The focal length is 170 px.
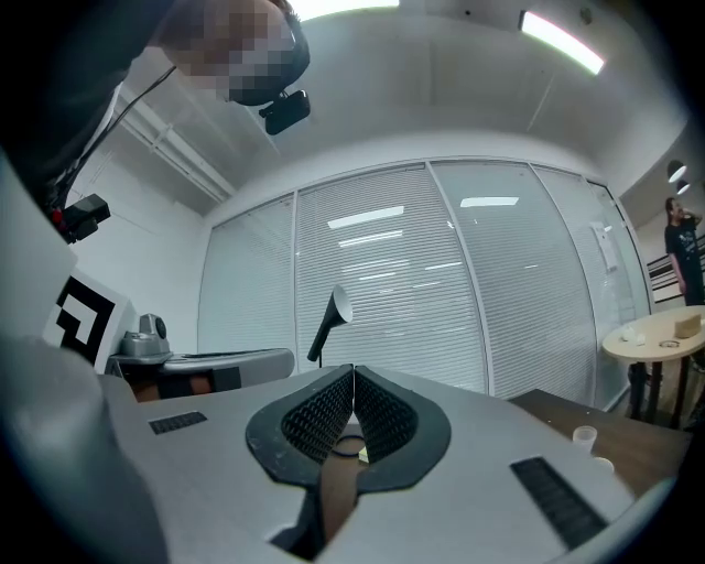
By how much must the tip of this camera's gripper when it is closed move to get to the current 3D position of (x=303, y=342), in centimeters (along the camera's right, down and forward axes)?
(-28.6, 29.2, 81.0)

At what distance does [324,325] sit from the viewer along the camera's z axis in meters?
0.61

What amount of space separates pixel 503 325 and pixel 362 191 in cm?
120.0

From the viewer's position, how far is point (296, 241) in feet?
3.59

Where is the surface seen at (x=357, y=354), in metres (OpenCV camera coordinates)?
(0.018, 0.373, 0.830)

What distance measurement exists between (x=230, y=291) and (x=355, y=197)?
1.17 m

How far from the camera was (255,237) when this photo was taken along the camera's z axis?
47.09 inches

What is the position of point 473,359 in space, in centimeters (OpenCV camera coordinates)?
(60.1, 38.9, 69.3)

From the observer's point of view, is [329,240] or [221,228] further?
[221,228]

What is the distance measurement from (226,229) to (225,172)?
1042 millimetres

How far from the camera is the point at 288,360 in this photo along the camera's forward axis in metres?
0.14

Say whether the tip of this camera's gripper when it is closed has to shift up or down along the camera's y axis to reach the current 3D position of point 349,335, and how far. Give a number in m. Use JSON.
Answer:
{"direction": "down", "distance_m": 0.228}

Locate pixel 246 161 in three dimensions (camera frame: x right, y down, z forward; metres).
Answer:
(-1.294, -1.459, 1.536)

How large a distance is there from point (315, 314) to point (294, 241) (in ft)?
1.72

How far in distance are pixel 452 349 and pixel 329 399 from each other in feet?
2.85

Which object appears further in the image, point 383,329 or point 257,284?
point 257,284

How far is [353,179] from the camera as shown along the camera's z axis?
1.14 meters

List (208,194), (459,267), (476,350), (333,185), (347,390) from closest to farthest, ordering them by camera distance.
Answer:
(347,390) < (476,350) < (459,267) < (333,185) < (208,194)

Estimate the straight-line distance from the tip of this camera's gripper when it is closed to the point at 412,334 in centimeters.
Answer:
78.2

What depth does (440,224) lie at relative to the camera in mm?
907

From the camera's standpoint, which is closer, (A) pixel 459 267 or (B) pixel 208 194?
(A) pixel 459 267

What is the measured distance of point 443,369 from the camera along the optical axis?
2.353 feet

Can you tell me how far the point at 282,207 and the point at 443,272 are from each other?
48.90 inches

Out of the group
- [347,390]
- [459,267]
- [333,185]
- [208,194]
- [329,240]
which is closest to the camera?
[347,390]

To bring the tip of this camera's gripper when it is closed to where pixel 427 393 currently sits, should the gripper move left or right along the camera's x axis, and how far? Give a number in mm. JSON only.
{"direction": "right", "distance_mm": 42}

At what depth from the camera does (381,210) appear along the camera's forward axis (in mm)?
1010

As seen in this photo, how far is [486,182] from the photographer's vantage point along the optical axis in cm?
90.1
